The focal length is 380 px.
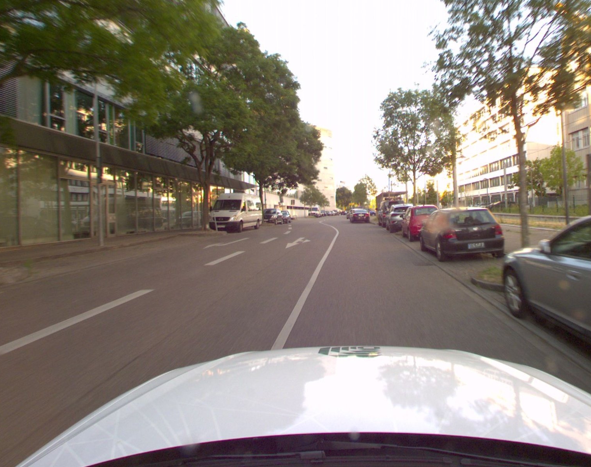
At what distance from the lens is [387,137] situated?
18144mm

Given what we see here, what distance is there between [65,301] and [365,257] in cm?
745

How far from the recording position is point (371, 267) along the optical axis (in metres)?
9.36

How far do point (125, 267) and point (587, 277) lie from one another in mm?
10226

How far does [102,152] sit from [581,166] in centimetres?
3788

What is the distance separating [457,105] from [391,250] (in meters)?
6.74

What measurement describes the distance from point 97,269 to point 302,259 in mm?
5248

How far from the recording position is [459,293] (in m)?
6.34

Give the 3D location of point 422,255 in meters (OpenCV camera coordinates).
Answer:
(4.01, 0.67, 11.40)

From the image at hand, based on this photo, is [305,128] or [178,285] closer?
[178,285]

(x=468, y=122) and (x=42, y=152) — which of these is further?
(x=42, y=152)

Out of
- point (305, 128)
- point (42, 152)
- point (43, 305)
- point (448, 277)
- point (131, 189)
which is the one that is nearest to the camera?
point (43, 305)

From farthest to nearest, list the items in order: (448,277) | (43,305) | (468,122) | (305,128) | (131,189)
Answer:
(305,128) → (131,189) → (468,122) → (448,277) → (43,305)

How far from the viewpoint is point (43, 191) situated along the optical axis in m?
16.4

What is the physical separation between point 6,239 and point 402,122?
16.4m

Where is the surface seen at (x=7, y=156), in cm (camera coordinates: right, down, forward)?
(-1012, -278, 1480)

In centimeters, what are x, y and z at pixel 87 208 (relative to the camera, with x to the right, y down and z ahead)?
(-927, -118, 1853)

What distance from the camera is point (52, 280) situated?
29.7 ft

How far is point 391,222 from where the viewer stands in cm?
2033

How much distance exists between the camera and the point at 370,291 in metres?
6.74

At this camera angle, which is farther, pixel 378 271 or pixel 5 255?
pixel 5 255

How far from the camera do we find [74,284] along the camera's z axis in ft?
27.5

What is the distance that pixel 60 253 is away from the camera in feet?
42.1
